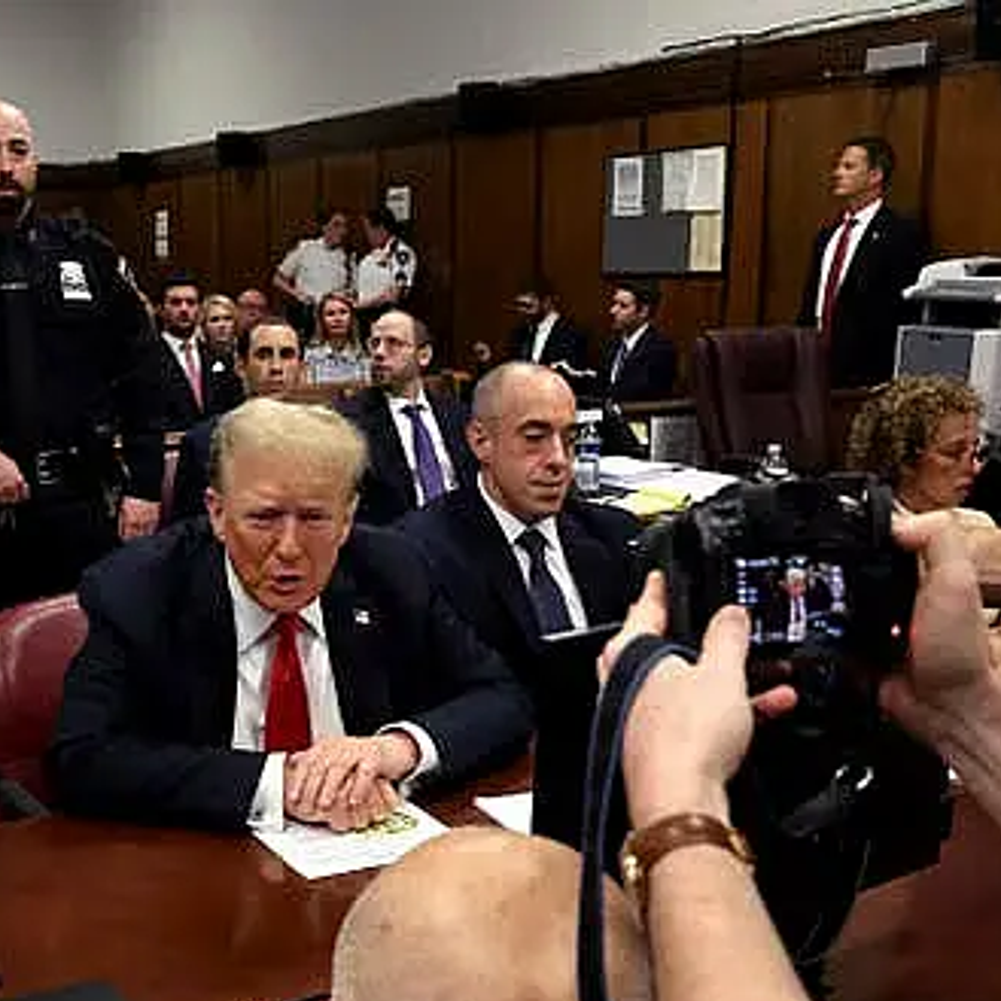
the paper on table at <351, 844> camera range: 3.0 m
